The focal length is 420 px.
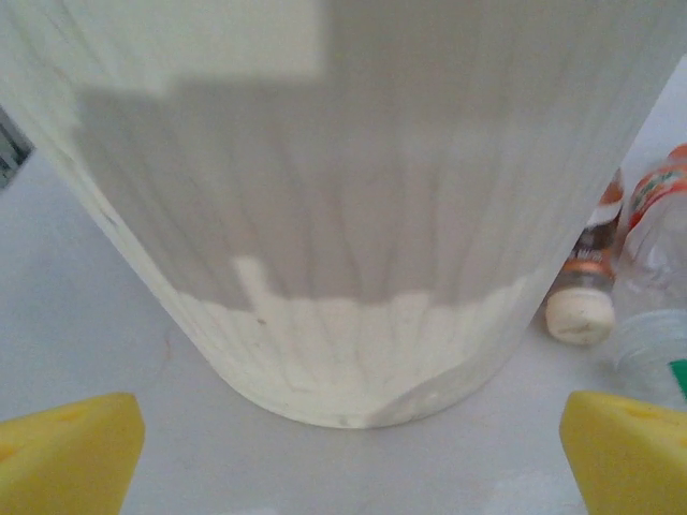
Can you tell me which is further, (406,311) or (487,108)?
(406,311)

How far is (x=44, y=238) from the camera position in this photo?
0.327 meters

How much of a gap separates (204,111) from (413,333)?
0.300ft

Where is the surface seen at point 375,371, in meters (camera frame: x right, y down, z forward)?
(0.011, 0.041, 0.151)

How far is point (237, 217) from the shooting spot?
0.295 ft

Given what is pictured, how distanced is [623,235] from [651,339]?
78 millimetres

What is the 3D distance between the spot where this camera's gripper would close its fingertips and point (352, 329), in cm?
3.5

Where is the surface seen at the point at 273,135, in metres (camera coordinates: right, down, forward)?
(-0.012, -0.021, 0.073)

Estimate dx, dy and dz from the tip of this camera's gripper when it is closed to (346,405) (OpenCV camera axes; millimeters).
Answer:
(-1, 27, 83)

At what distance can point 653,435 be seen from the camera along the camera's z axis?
69 millimetres

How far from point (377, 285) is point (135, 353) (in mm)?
196

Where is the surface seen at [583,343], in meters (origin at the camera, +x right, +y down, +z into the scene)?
(0.129, 0.047, 0.225)

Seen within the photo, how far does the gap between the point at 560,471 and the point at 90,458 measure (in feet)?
0.618

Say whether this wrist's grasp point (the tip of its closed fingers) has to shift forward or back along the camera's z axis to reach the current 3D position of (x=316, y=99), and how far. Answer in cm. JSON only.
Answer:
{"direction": "back", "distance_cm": 2.6}

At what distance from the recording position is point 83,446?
0.075m

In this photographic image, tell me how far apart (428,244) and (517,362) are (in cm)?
15.6

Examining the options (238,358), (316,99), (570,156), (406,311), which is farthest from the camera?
(238,358)

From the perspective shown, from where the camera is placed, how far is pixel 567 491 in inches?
7.09

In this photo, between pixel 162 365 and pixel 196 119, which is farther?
pixel 162 365

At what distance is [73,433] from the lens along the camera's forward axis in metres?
0.073

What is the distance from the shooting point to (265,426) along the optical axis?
210 mm

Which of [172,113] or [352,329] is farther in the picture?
[352,329]

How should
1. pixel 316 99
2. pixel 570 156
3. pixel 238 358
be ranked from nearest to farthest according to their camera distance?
1. pixel 316 99
2. pixel 570 156
3. pixel 238 358

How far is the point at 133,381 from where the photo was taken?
234 millimetres

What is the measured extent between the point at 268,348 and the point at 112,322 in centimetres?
17.2

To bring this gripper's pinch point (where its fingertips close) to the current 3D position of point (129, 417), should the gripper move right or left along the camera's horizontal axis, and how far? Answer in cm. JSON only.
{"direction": "left", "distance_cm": 4.8}

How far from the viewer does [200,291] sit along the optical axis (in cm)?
11.9
